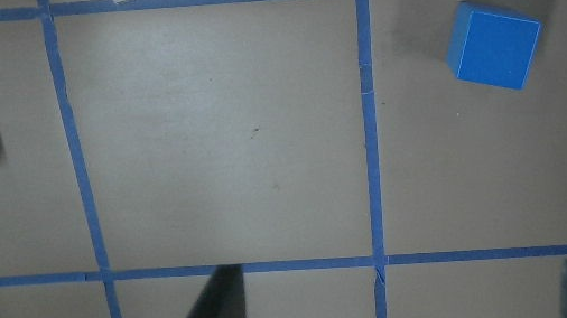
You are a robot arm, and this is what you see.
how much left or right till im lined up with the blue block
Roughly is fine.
0.08 m to the right

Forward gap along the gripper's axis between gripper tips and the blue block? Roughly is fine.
0.20 m

